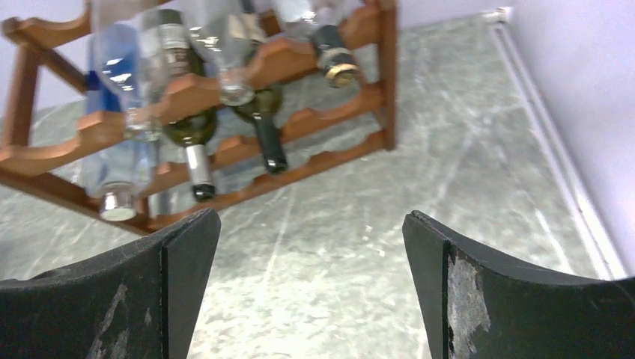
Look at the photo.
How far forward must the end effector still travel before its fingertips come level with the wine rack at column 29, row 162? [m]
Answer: Around 0.136 m forward.
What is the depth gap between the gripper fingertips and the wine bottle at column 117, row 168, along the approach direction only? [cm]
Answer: I'd say 16.4 cm.
